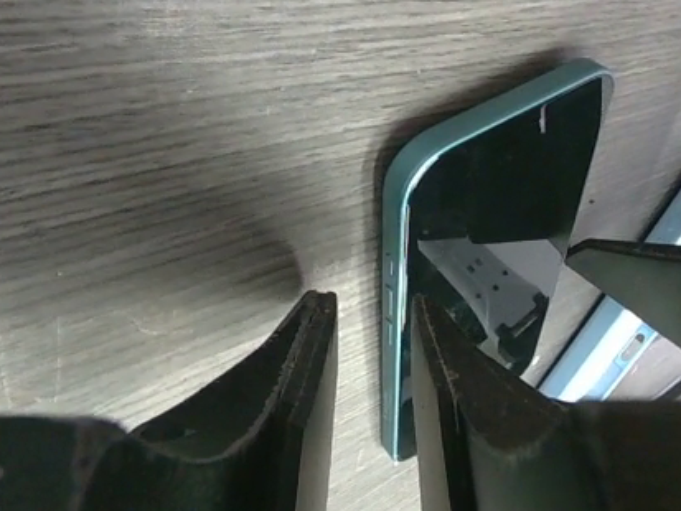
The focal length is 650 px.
(1) What's the depth to pixel (238, 81)? Round it. Tell me briefly.
Solution: About 11 cm from the camera.
(2) In this picture, how far from the camera is pixel (671, 503)? Round it. Tell me briefly.
Solution: Approximately 3 cm.
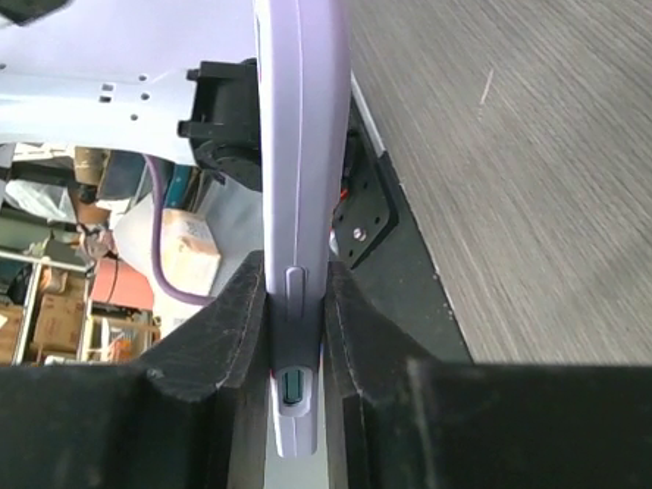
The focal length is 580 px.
(3) What's the depth to pixel (53, 279)? Round it. Tell me briefly.
Solution: About 401 cm from the camera.
(4) In this picture, how far from the camera is pixel (539, 38)? Round it. Tell me briefly.
Solution: Approximately 34 cm.
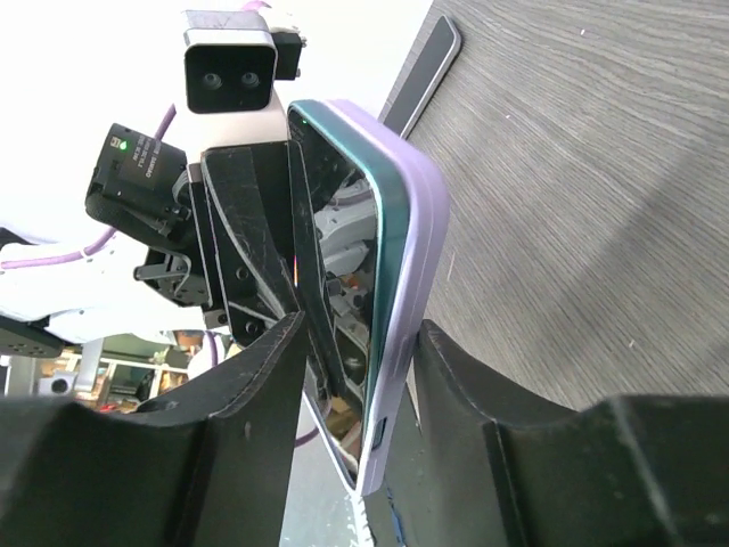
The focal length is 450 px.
(5) What's the depth to pixel (71, 100)? Round it. Tell me briefly.
Solution: About 57 cm from the camera.
(6) In this picture, how far from the camera is pixel (417, 331)? Round it. Tell me briefly.
Solution: Approximately 13 cm.
